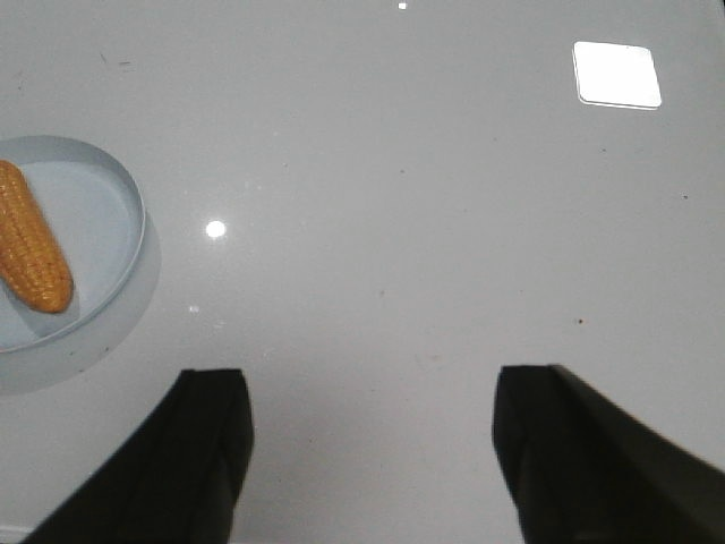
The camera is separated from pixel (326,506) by 13.8 inches.
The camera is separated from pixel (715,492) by 2.8 inches.
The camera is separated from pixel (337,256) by 17.1 inches.
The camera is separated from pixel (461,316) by 16.4 inches.
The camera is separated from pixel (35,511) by 13.4 inches.
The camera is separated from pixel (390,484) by 14.1 inches.
